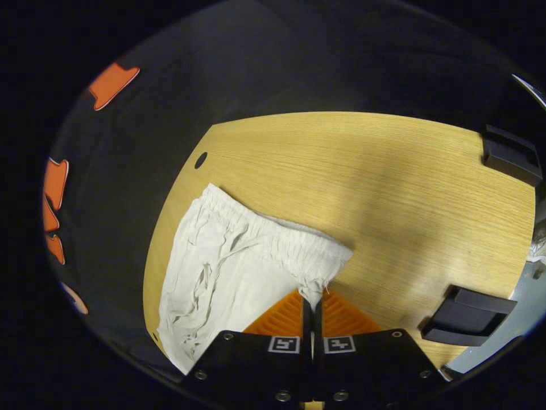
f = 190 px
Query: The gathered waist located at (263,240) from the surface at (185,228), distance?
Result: Just about 0.199 m.
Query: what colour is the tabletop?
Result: it's a light yellowish wood colour.
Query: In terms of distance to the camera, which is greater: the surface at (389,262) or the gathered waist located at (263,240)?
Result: Probably the gathered waist located at (263,240).
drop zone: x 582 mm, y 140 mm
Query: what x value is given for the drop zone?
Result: 582 mm
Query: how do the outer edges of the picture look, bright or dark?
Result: dark, nearly black
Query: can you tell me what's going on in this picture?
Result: a black gripper with orange fingers is holding the edge of a piece of white clothing on a wooden table.
